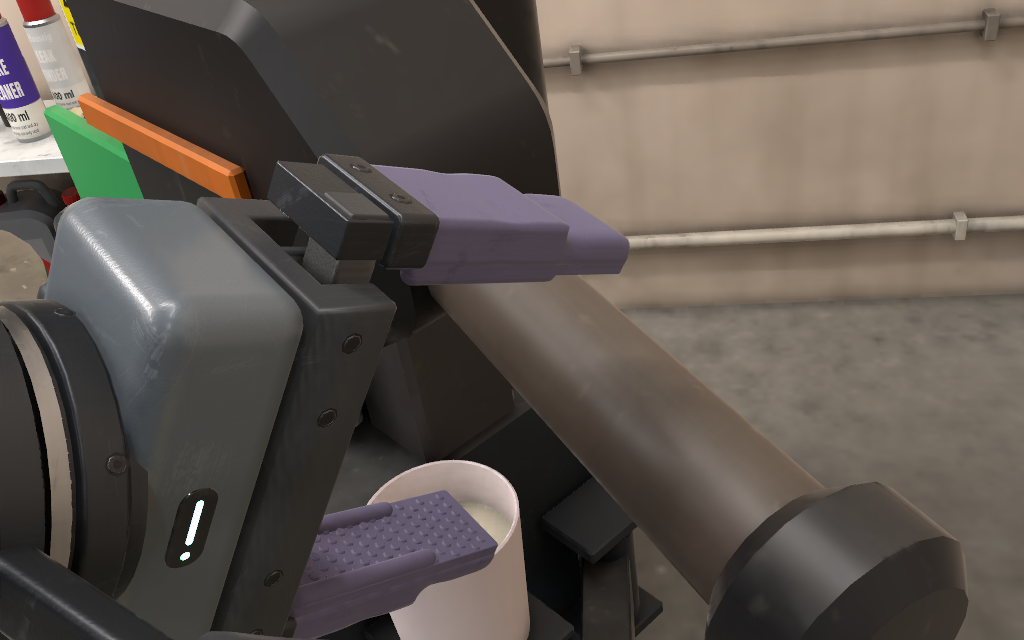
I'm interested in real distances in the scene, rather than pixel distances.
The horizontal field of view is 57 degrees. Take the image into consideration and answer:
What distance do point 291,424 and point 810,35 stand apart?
1653 mm

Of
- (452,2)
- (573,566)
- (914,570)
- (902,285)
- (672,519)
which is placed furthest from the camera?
(902,285)

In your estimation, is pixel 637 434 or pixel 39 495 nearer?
pixel 39 495

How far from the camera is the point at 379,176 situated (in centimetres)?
20.6

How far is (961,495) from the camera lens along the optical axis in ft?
4.937

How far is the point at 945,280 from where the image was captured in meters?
1.917

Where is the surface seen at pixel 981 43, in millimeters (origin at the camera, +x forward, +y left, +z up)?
(1643, -812, 478)

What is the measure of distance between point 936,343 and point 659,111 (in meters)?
0.692

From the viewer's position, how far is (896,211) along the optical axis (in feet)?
6.049

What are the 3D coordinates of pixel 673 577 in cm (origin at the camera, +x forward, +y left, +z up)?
(144.8, -24.6, -39.2)

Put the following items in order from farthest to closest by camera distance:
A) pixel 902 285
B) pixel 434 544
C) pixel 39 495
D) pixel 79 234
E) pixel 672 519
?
pixel 902 285
pixel 434 544
pixel 672 519
pixel 79 234
pixel 39 495

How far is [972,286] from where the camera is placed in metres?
1.917

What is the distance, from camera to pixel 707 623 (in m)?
0.232

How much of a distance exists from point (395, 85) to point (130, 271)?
0.203 meters

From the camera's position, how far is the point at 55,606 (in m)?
0.137

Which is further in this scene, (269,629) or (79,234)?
(269,629)

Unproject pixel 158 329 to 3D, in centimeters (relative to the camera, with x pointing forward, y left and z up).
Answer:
(15.7, 5.9, -0.2)

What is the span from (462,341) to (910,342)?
4.431 ft

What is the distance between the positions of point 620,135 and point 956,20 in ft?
1.995

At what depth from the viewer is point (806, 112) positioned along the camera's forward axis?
1.753 m

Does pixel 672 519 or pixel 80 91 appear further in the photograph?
pixel 80 91

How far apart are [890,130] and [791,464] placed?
1.672 m

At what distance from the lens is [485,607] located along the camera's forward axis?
0.686 m
